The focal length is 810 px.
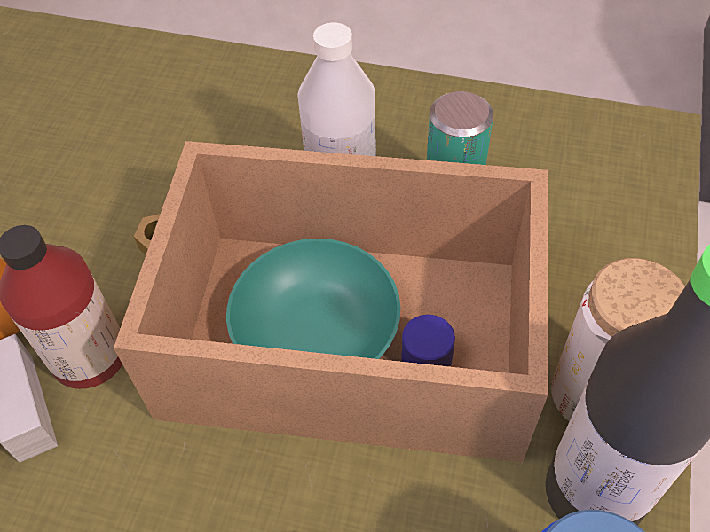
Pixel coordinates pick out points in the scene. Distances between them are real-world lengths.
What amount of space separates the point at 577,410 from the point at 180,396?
29.4 centimetres

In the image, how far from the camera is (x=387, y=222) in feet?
2.327

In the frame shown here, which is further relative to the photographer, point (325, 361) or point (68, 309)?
point (68, 309)

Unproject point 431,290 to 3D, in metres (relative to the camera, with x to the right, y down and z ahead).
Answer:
(0.069, 0.022, 0.724)

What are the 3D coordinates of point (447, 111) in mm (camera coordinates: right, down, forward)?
(77, -129, 669)

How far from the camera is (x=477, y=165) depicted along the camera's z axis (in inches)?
25.69

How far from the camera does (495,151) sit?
82.3 centimetres

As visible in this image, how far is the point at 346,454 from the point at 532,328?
7.30 inches

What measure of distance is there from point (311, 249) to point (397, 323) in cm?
11.1

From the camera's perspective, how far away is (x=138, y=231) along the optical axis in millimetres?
750

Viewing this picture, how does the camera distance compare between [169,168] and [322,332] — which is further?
[169,168]

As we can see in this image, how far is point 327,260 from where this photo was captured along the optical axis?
722mm

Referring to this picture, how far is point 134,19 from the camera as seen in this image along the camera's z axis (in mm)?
2035

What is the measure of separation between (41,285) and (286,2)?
64.27 inches

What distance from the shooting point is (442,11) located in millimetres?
2020

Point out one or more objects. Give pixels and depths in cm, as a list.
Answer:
- cylinder (428, 340): 65.0 cm
- bowl (315, 301): 71.6 cm
- bottle (59, 309): 58.9 cm

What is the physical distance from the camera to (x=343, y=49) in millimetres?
622

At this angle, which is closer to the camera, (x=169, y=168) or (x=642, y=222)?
(x=642, y=222)
